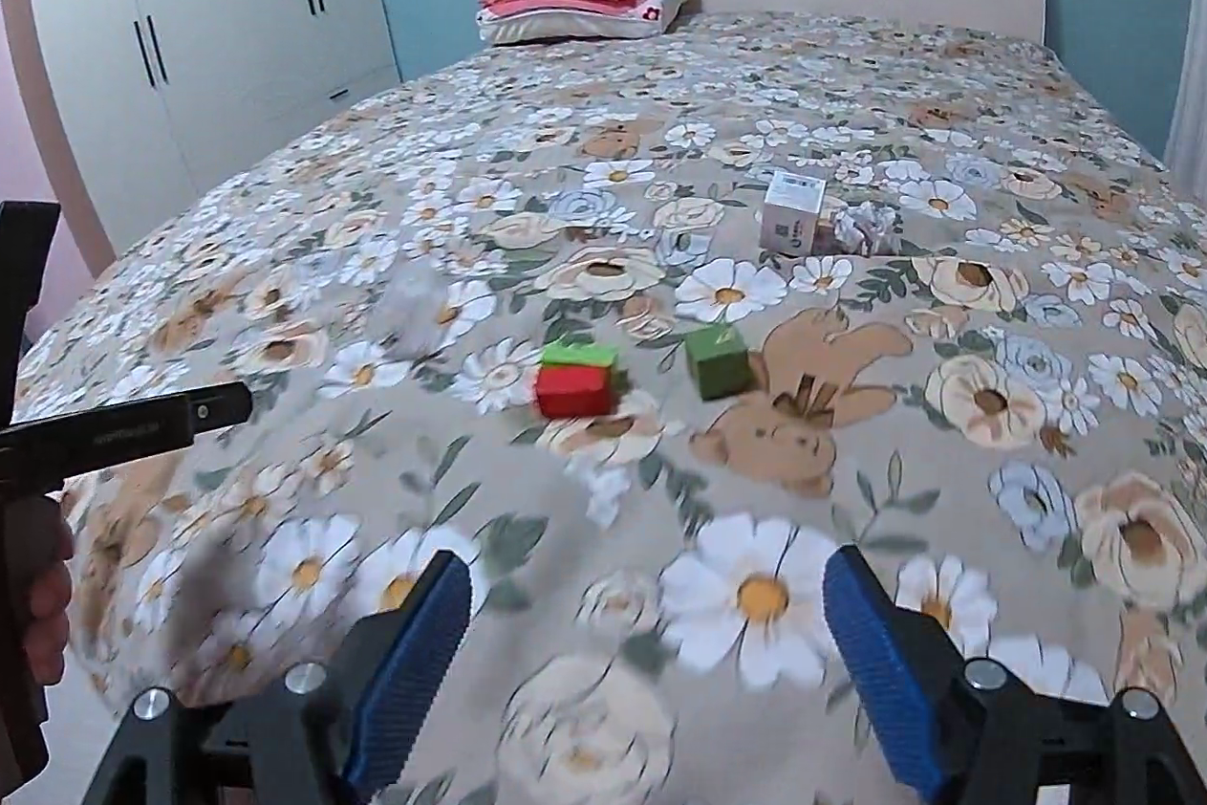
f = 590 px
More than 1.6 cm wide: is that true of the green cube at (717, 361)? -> Yep
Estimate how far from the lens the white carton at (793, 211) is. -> 40.5 cm
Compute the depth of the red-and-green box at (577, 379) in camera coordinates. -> 31.5 cm
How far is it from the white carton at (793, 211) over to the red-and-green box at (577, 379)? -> 21.4 cm
